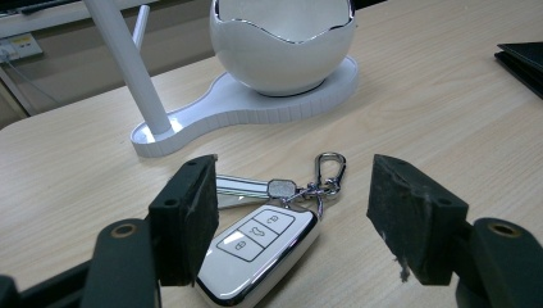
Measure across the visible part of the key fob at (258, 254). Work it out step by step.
Real size ≈ 3.6 cm
Edges: (231, 227), (281, 277)
Size in the image = √((281 - 231)² + (277 - 227)²) = 71 px
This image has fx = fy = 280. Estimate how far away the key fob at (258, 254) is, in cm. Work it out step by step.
Distance from the camera = focal length × real size / size in the image = 280 × 3.6 / 71 = 14.2 cm
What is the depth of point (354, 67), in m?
0.301
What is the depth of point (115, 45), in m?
0.219
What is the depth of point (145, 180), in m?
0.225
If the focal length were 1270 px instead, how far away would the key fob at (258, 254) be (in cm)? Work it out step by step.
Distance from the camera = focal length × real size / size in the image = 1270 × 3.6 / 71 = 64.4 cm
